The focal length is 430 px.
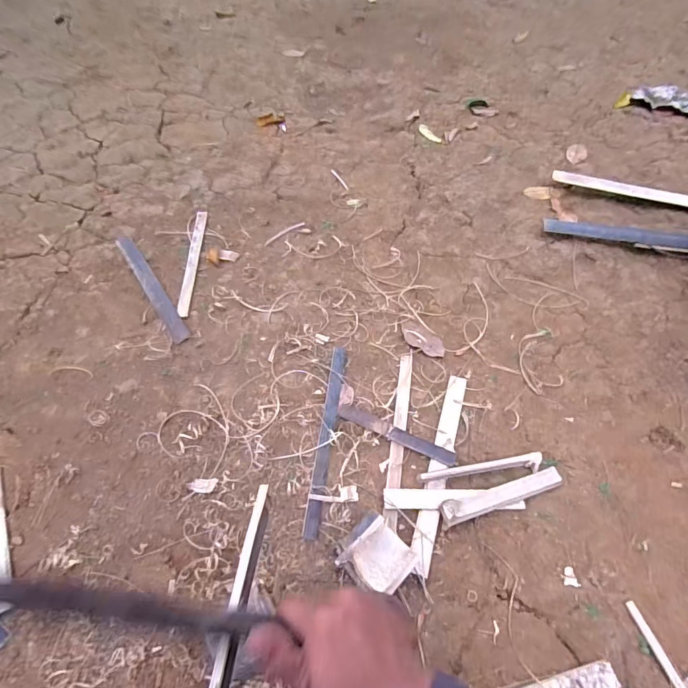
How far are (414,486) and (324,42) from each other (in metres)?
1.924

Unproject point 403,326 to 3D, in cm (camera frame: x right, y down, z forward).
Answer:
(12.4, -3.6, 89.6)

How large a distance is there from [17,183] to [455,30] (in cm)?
187.7

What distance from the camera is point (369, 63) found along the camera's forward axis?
169.0 cm

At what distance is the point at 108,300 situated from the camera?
2.898 feet

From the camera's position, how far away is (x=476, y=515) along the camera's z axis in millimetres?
635

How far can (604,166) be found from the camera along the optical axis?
1.267 metres

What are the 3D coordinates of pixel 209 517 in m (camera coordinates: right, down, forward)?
(-0.199, 0.255, 0.633)

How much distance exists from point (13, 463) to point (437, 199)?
1.074 meters

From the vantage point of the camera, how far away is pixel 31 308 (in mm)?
863

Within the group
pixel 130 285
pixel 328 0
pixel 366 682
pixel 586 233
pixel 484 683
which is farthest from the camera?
pixel 328 0

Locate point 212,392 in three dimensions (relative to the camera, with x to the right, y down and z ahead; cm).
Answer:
(-23.5, 8.7, 76.8)

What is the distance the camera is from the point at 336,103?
153.4 cm

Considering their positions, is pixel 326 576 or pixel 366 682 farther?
pixel 326 576

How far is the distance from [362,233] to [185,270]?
0.437 meters

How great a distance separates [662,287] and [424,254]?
0.533 m

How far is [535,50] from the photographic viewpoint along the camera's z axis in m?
1.803

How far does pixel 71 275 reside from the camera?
93.2cm

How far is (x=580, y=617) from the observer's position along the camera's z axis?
0.579 m

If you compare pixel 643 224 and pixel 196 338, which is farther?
pixel 643 224

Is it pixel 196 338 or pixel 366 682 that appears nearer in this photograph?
pixel 366 682

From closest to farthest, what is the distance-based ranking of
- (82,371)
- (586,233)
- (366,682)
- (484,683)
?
(366,682) < (484,683) < (82,371) < (586,233)

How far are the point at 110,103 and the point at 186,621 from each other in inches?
66.73
